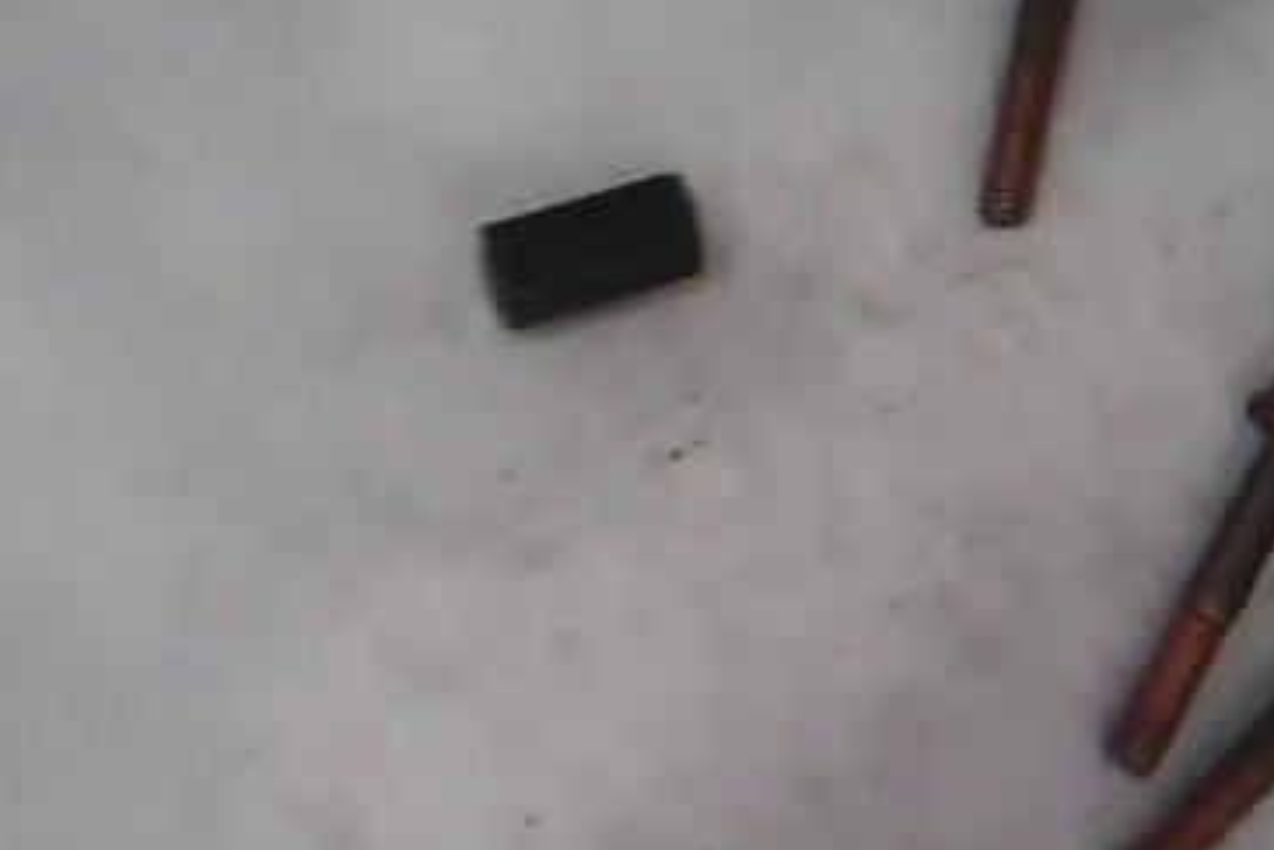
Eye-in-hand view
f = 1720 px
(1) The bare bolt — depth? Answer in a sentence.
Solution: That's 29.6 cm.
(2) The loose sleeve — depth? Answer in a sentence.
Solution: That's 27.1 cm.
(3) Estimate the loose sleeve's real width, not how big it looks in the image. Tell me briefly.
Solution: About 1.8 cm.
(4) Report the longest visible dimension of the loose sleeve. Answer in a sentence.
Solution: I'd say 3.6 cm.
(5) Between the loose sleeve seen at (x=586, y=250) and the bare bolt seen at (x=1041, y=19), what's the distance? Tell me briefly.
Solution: Around 9.1 cm, point to point.
